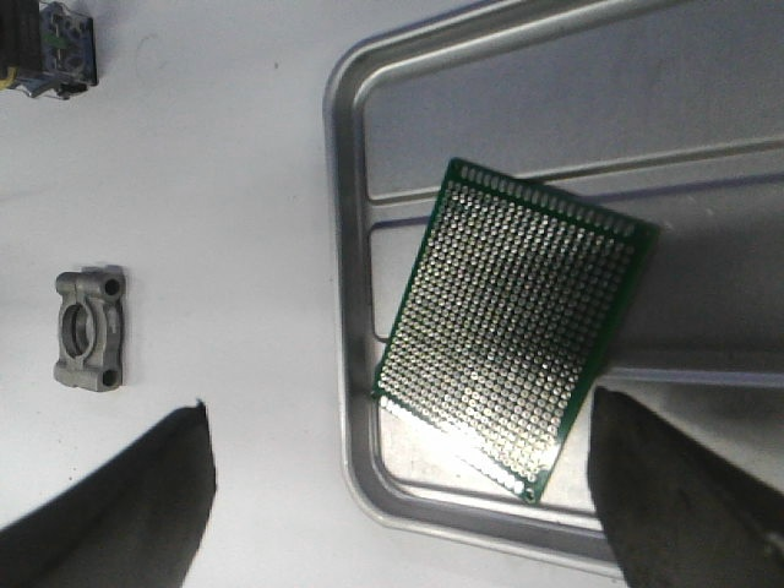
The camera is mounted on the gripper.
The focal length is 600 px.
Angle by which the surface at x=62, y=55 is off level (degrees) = 90
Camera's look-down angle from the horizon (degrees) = 56
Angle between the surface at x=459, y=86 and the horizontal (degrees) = 0
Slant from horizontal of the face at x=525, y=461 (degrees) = 1
